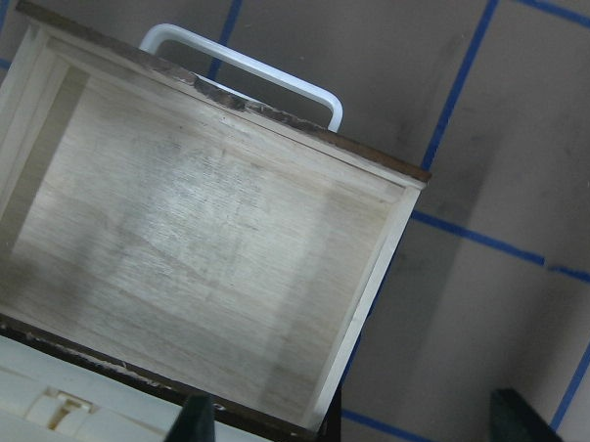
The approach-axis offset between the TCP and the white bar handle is 213 millimetres.
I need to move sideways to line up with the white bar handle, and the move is 133 millimetres left.
